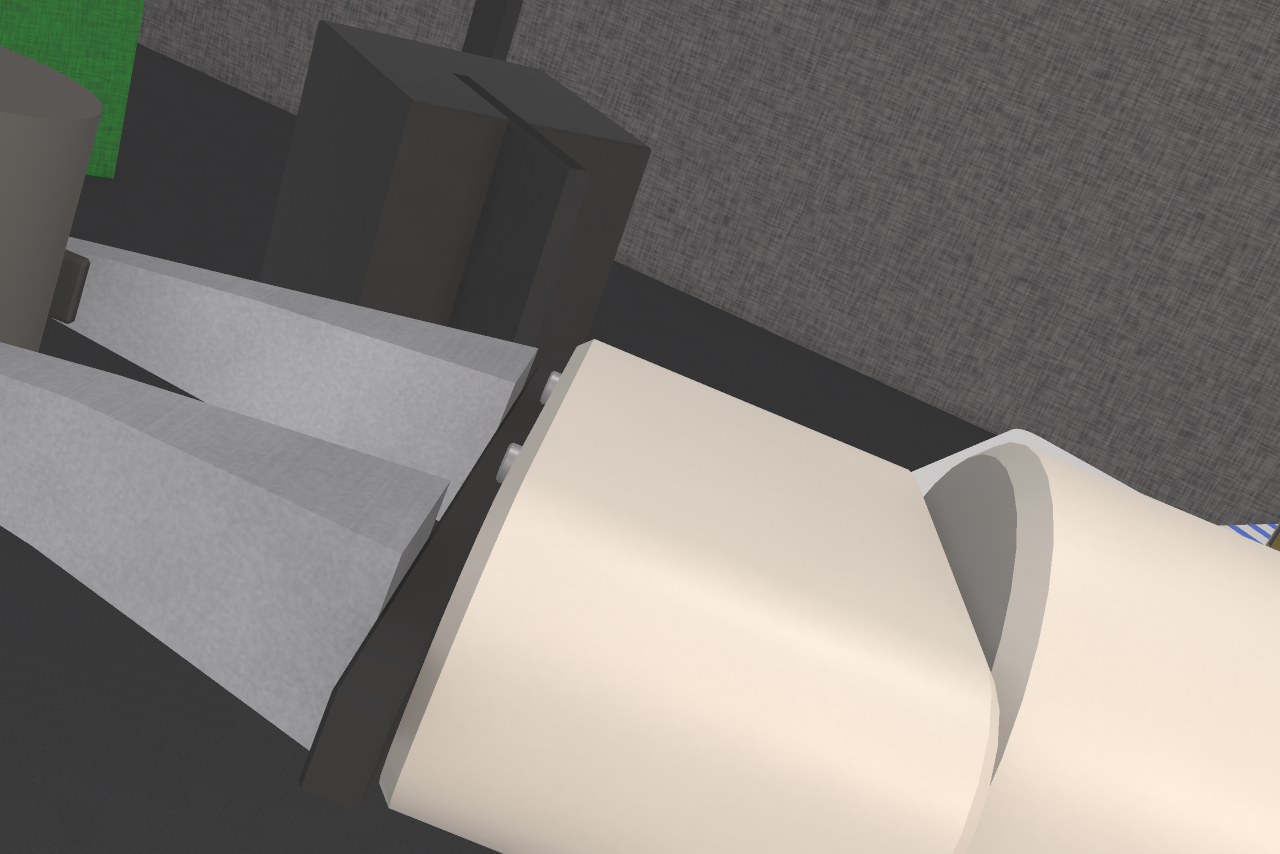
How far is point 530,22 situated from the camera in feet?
10.86

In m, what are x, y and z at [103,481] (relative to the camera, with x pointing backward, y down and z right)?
(-0.137, 0.006, -0.057)

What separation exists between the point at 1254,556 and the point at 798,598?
6.5 centimetres

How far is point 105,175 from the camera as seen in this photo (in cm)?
272.9

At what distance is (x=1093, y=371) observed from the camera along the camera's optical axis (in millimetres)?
3071

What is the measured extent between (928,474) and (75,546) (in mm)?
432

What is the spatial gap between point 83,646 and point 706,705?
4.918 ft

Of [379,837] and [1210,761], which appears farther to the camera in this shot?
[379,837]

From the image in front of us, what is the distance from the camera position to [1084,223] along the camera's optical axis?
2984 millimetres

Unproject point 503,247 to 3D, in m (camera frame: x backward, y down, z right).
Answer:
(-1.891, -0.263, -0.200)

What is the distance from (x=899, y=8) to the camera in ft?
9.81

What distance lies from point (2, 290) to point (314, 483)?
0.06 meters

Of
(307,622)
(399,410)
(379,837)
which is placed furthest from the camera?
(379,837)

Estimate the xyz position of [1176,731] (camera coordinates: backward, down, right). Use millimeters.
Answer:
(-140, 33, 58)

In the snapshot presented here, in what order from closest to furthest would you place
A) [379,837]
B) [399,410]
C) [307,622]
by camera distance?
[307,622], [399,410], [379,837]

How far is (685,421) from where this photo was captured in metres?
0.18

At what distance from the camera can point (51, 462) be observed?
0.14 meters

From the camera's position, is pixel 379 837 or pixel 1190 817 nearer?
pixel 1190 817

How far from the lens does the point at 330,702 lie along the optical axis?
11.5cm

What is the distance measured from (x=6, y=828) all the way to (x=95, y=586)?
125.4cm

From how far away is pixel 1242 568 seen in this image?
0.514ft

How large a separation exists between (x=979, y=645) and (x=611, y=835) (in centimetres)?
4.5
